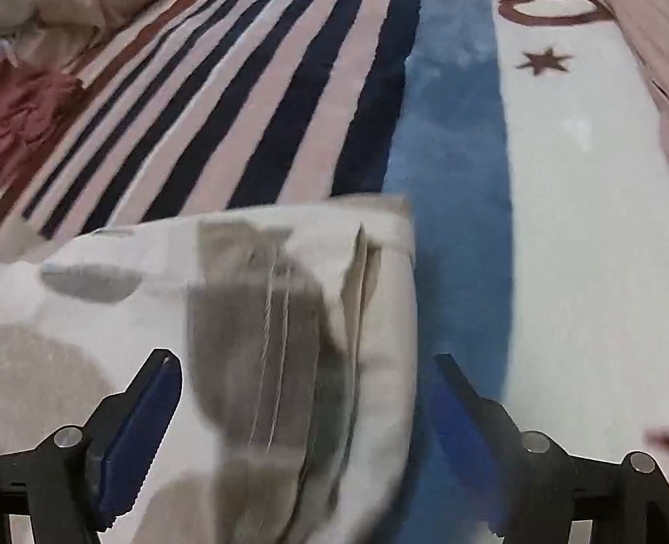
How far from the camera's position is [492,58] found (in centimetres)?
24.1

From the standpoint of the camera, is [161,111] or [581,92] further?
[161,111]

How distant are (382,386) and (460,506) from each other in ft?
0.18

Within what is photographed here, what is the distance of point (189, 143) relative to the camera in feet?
0.94

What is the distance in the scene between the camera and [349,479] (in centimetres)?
11.5

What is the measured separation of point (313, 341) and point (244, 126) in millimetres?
208

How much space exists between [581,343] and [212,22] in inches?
20.95

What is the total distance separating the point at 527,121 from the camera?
204 mm

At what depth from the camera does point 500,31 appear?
25.6cm

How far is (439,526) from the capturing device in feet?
0.39

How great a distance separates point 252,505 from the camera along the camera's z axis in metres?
0.11

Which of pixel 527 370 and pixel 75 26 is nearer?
pixel 527 370

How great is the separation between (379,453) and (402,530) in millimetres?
38

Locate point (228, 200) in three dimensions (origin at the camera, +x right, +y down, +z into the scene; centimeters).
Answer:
(-6.2, -4.2, 23.4)

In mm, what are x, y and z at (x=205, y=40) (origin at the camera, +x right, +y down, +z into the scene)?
(-150, -276, 414)

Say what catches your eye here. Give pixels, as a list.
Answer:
- pants [241, 331]

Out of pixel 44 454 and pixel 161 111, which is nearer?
pixel 44 454

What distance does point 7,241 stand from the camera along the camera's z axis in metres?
0.30
